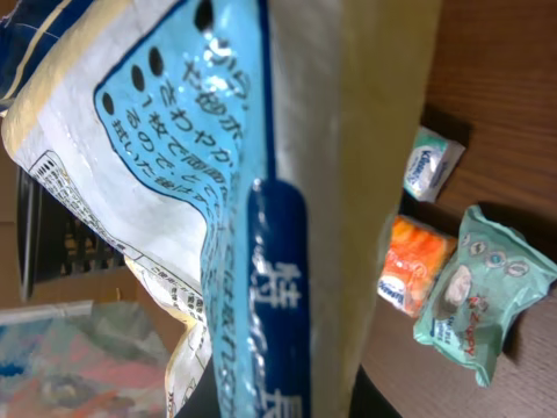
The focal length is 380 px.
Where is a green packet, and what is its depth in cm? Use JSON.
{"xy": [497, 276], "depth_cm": 25.4}
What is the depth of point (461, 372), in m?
0.30
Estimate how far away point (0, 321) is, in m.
0.86
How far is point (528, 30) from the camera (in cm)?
27.1
